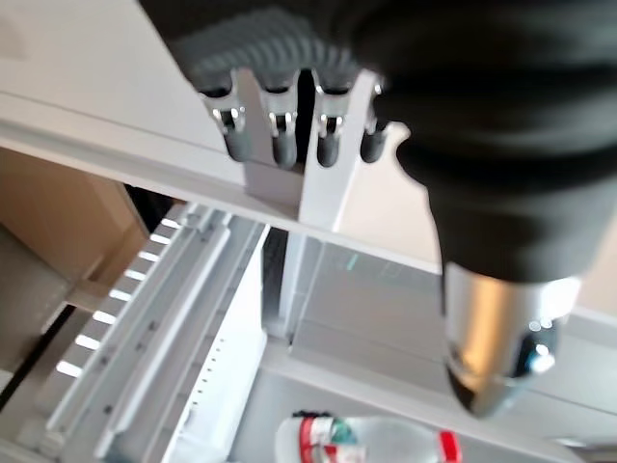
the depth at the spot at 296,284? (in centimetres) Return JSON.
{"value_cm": 64.8}
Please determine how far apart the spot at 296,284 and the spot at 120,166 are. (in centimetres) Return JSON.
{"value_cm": 38.7}
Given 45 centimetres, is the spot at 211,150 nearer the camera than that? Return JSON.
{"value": true}
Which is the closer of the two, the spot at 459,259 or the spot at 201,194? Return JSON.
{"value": "spot at 459,259"}
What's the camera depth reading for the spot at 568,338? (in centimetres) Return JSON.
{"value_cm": 46.2}
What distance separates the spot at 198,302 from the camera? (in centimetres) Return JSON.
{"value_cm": 36.5}
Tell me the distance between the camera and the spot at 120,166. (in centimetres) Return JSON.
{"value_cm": 35.8}
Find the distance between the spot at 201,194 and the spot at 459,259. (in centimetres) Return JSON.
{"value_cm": 33.3}
